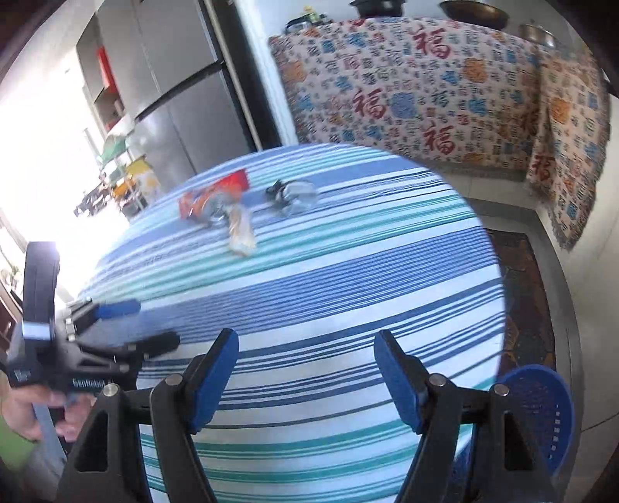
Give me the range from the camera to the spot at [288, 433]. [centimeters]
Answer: 12.2 cm
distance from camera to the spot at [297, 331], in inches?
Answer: 6.9 in
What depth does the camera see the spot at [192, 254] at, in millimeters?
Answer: 276 mm
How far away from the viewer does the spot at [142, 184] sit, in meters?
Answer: 1.500 m
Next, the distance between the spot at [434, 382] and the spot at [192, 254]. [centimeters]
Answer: 28.5 cm
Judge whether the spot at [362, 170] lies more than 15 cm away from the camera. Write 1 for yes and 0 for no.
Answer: 1
